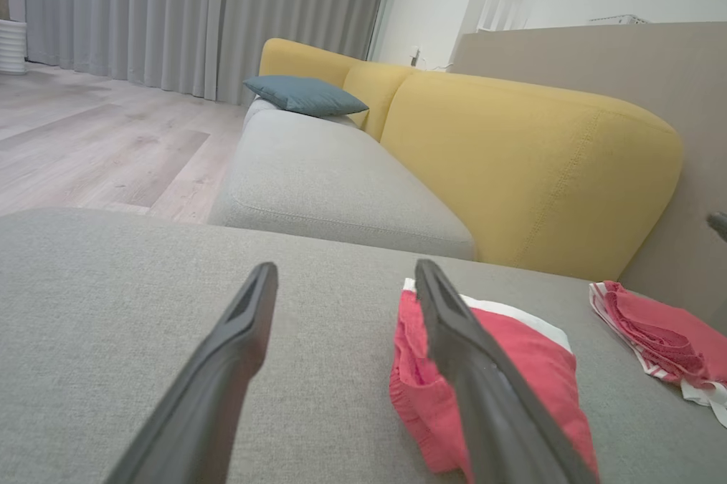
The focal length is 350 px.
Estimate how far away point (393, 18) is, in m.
2.791
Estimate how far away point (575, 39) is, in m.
1.036
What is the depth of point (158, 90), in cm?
321.3
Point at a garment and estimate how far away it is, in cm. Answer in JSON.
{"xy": [530, 338], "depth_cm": 26.9}
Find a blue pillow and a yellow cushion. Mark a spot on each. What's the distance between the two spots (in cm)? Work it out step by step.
Blue pillow: pixel (306, 96), depth ≈ 164.3 cm
Yellow cushion: pixel (548, 162), depth ≈ 67.2 cm
Offset in the image plane ≈ 78.0 cm
Depth offset = 164.3 - 67.2 = 97.1 cm
Total distance = sqrt(offset in the image plane^2 + depth offset^2) = sqrt(78.0^2 + 97.1^2) = 124.5 cm
